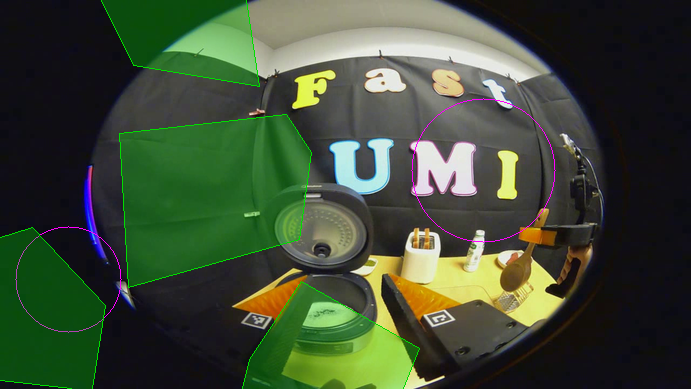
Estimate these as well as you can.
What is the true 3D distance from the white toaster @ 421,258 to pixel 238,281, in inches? Roughly 39.3 in
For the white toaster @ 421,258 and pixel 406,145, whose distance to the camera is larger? Pixel 406,145
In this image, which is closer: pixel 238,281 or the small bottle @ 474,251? The small bottle @ 474,251
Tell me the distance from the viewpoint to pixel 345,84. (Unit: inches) Roughly 32.8 in
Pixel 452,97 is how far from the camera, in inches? Roughly 25.8 in
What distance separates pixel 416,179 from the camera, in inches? Roughly 31.4 in
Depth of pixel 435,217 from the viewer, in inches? Roughly 30.7 in
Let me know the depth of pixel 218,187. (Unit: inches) Roughly 28.7 in
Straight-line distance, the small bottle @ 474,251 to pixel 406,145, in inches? Roughly 25.0 in
